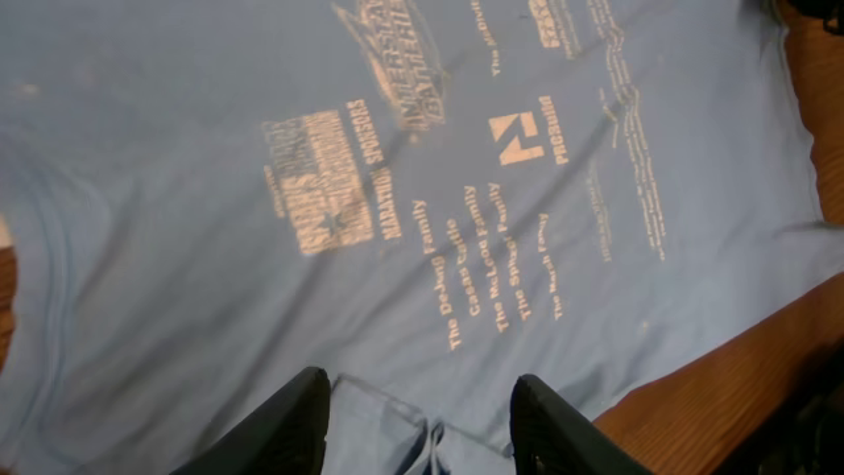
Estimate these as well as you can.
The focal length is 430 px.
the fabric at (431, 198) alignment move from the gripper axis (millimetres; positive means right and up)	(6, -36)
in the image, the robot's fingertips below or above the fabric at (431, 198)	below
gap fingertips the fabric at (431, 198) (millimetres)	216
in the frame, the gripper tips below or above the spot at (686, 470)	above
